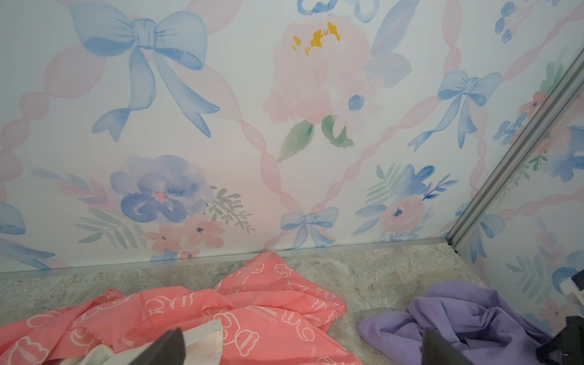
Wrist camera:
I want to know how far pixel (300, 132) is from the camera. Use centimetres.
That's 44.7 cm.
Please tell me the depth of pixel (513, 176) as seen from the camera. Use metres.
It's about 0.617 m away.
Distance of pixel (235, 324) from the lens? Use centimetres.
Roughly 32.5 cm.
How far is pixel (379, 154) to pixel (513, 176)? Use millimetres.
roughly 407 mm
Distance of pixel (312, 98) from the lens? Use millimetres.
Maybe 421 mm.
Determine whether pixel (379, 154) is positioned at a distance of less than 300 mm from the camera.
no
